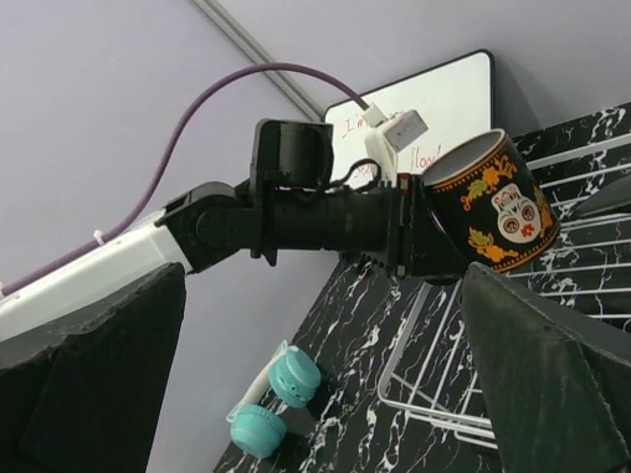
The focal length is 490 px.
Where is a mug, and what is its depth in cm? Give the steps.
Position in the image: (491, 209)
Endpoints: (454, 149), (523, 263)
Apparent size = √((523 - 454)² + (263 - 149)²) = 133 px
Physical size ≈ 12.8 cm
Depth = focal length × physical size / apparent size = 490 × 12.8 / 133 = 47.2 cm
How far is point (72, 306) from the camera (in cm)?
39.7
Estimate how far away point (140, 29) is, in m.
0.896
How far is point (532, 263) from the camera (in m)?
0.612
